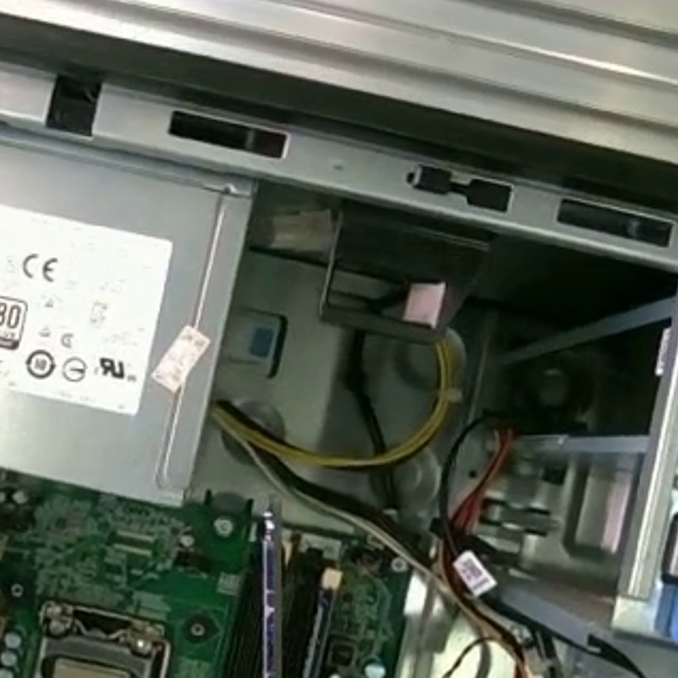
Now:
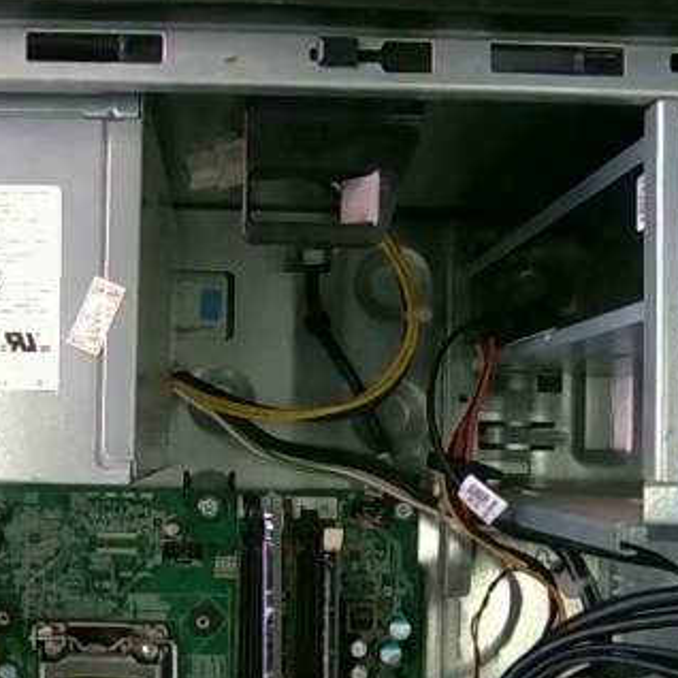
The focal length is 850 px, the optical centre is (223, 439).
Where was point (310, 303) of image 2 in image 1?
[352, 360]
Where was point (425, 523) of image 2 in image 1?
[416, 579]
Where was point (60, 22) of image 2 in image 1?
[203, 107]
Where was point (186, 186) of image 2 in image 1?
[267, 242]
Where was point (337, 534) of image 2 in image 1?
[336, 575]
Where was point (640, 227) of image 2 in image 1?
[659, 372]
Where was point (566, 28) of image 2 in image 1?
[628, 198]
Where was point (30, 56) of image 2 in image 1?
[171, 130]
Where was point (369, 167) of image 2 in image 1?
[438, 277]
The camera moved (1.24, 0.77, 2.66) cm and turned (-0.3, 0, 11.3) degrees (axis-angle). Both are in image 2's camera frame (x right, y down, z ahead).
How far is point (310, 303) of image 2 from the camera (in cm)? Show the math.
Match in image 1: (352, 360)
Lens distortion: small
Corrected for the turn = (352, 360) rotated by (0.3, 0, -11.3) degrees = (334, 332)
Shift in y = 332 - 303 = 29 px
Pixels from centre = 332 - 439 = -107 px
Depth = (focal length × move down - pixels from centre × move ahead) / shift = (850 × 0.77 - (-107) × 2.66) / 29 = (654.5 - (-284.62)) / 29 = 939.12 / 29 = 32.4 cm
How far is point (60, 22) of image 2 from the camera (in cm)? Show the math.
Match in image 1: (203, 107)
Lens distortion: small
Corrected for the turn = (203, 107) rotated by (0.3, 0, -11.3) degrees = (138, 112)
Shift in y = 112 - 22 = 90 px
Pixels from centre = 112 - 439 = -327 px
Depth = (focal length × move down - pixels from centre × move ahead) / shift = (850 × 0.77 - (-327) × 2.66) / 90 = (654.5 - (-869.82)) / 90 = 1524.32 / 90 = 16.9 cm
